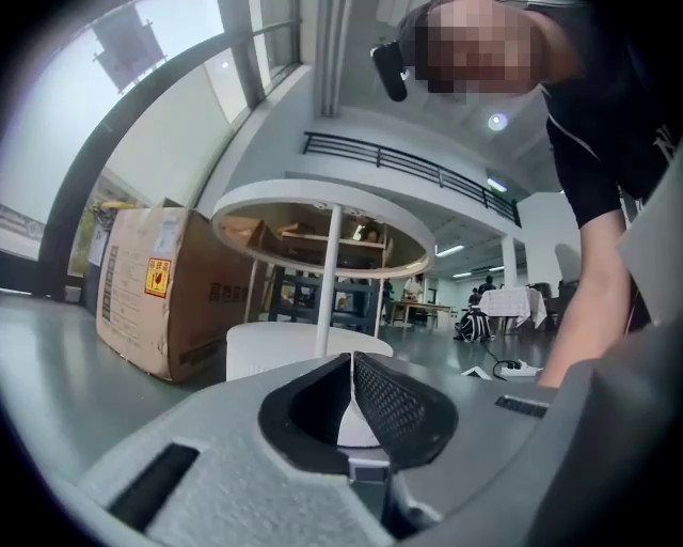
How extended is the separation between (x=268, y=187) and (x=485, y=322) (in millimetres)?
2145

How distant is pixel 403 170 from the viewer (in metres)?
3.062

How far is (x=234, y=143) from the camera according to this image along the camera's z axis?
1.252m

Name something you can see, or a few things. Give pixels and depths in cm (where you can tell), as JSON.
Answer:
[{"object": "desk leg", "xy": [329, 277], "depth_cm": 17.5}, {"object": "cardboard box", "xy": [160, 287]}]

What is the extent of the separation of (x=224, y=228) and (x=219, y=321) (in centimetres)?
39.9

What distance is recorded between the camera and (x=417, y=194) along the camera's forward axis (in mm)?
2790

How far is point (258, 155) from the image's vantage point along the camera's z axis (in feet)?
5.098

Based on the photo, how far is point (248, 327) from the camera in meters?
0.417

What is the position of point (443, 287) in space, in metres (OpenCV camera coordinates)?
(3.988, 0.610, 6.121)

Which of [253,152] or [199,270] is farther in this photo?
[253,152]

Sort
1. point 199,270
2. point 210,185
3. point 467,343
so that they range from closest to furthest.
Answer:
point 199,270
point 210,185
point 467,343

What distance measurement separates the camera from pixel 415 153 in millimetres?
3221

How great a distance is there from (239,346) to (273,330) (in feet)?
0.634

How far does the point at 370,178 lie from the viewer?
270.3 cm

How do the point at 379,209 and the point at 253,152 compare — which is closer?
the point at 379,209

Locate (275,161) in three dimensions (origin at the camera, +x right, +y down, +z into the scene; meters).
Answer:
(-1.078, -1.689, 2.052)

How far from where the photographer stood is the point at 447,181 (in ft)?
10.474

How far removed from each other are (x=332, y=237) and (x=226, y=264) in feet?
1.848
